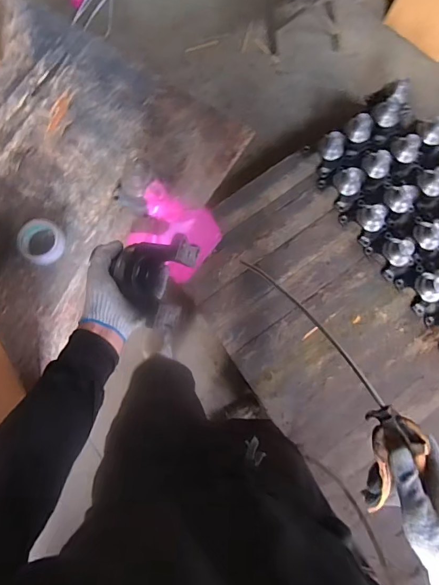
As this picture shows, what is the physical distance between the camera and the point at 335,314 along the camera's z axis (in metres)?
1.310

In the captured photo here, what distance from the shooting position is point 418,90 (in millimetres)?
1558

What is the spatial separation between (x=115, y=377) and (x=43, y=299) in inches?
18.10

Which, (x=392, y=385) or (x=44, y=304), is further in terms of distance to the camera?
(x=392, y=385)

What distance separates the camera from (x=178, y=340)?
1351 millimetres

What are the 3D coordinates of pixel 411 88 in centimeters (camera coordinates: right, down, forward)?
(75.2, -79.9, 156.5)

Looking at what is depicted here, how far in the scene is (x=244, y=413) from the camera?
4.222ft

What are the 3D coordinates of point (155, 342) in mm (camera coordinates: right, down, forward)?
(-213, 165, 1363)

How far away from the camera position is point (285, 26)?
1450mm

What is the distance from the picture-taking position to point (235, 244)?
1.330 metres

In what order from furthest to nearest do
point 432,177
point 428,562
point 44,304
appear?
point 432,177, point 44,304, point 428,562

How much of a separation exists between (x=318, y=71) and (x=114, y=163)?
0.984 m

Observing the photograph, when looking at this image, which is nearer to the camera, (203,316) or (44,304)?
(44,304)

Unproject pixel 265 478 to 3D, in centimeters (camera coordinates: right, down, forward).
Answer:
(5.6, 22.9, 53.0)

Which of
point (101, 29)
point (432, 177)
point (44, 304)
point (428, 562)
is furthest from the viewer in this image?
point (101, 29)

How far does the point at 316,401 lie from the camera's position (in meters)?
1.280

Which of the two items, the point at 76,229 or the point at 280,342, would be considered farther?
the point at 280,342

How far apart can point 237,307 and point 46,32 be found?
94.4 centimetres

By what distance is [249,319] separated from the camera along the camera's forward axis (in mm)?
1306

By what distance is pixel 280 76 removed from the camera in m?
1.543

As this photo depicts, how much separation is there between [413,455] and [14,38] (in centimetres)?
124.6

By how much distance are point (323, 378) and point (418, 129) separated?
0.854 m

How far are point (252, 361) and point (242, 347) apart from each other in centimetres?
5.3
